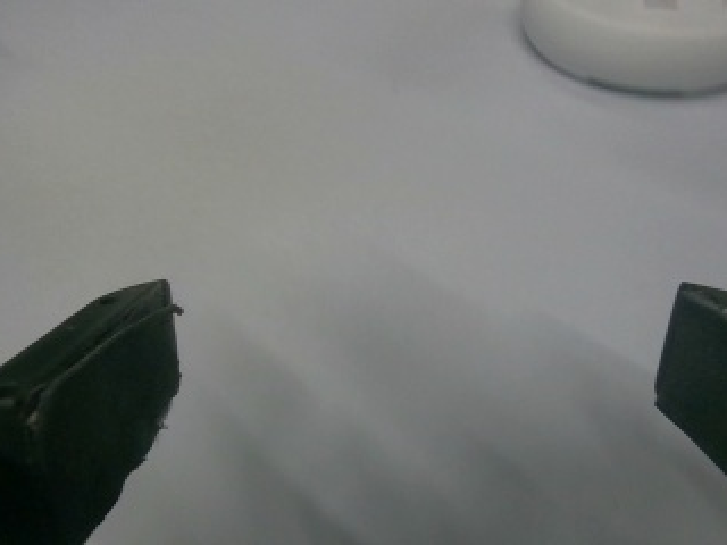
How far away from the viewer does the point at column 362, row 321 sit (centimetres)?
15.1cm
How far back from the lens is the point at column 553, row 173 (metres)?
0.189m
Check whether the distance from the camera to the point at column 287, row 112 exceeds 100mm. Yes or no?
Yes
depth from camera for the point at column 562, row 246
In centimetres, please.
16.5cm
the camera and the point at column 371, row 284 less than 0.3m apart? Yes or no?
Yes
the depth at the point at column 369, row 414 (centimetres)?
13.2cm
